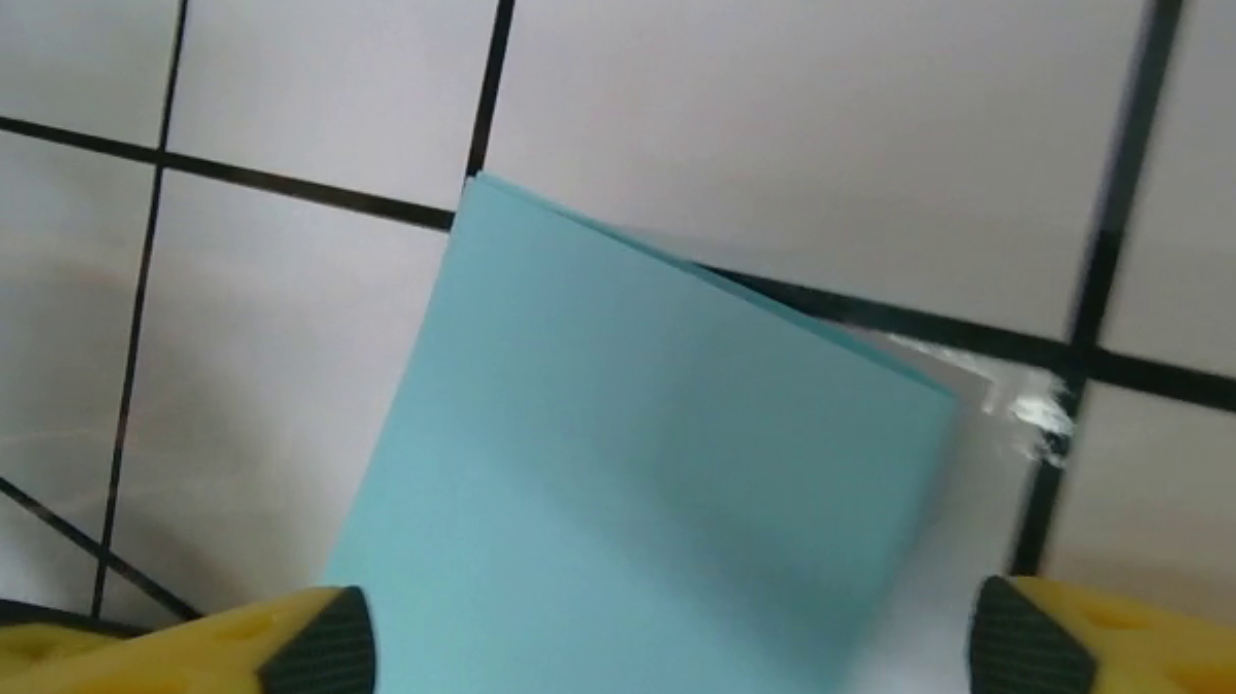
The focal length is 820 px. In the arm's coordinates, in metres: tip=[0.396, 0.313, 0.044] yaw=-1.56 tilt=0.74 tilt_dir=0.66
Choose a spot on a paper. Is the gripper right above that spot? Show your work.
Paper: pixel (629, 528)
Spot straight below the gripper: (761, 582)
Gap right in the picture ≈ -0.022 m
Gap up in the picture ≈ 0.007 m
Picture right, in the arm's axes = (cos(yaw), sin(yaw)) = (cos(-1.56), sin(-1.56)) = (0.011, -1.000)
Picture up, in the arm's axes = (-sin(yaw), cos(yaw)) = (1.000, 0.011)
Move = gap right × picture right + gap up × picture up = -0.022 × (0.011, -1.000) + 0.007 × (1.000, 0.011) = (0.007, 0.022) m
Target = tip + move = (0.396, 0.313) + (0.007, 0.022) = (0.403, 0.335) m
Length of the move = √(0.007² + 0.022²) = 0.023 m
Lined up (within 0.02 m)? 0.023 ≥ 0.02, so no
